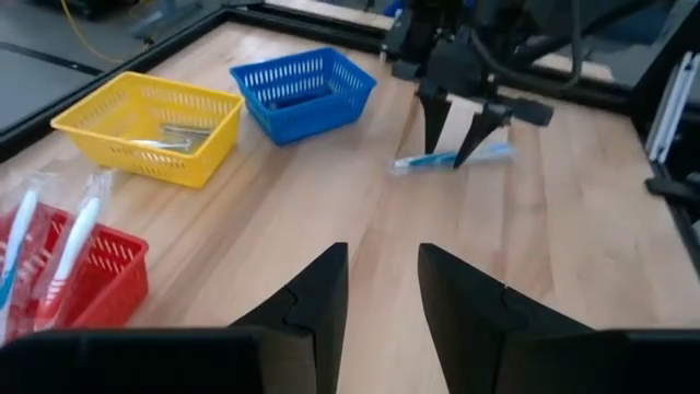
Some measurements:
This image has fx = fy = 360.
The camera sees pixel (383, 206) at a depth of 15.2 inches.
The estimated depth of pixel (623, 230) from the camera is 15.7 inches.
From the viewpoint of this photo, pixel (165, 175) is 14.1 inches away.
